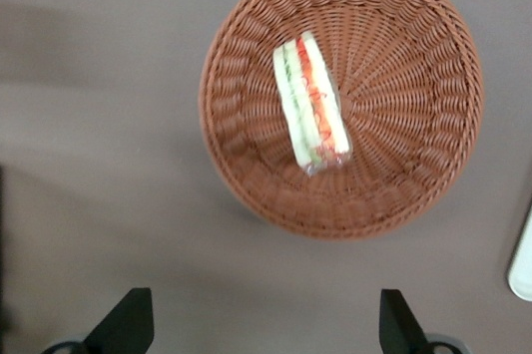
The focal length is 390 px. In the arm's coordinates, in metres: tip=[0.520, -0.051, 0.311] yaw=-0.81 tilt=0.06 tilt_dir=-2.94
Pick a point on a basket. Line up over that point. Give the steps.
Basket: at (396, 43)
Going straight down, the gripper lands at: (294, 159)
Offset right in the image ≈ 0.114 m
Offset up in the image ≈ 0.129 m
Image right, in the arm's axes = (cos(yaw), sin(yaw)) = (cos(-0.81), sin(-0.81)) = (0.689, -0.724)
Image up, in the arm's axes = (-sin(yaw), cos(yaw)) = (0.724, 0.689)
Move = offset right × image right + offset up × image up = 0.114 × (0.689, -0.724) + 0.129 × (0.724, 0.689) = (0.172, 0.006) m
Goal = tip + move = (0.520, -0.051) + (0.172, 0.006) = (0.692, -0.045) m
Distance to move = √(0.172² + 0.006²) = 0.172 m
Lined up already (within 0.02 m)? 0.172 ≥ 0.02, so no
